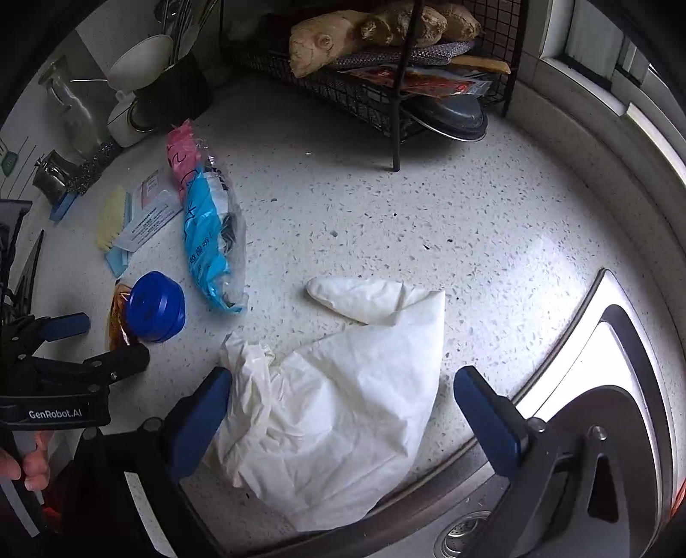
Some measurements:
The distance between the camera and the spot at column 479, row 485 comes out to 96 mm.
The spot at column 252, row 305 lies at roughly 140 mm from the camera.
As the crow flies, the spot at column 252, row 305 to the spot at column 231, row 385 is 49 mm.
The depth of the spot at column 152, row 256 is 167 mm.
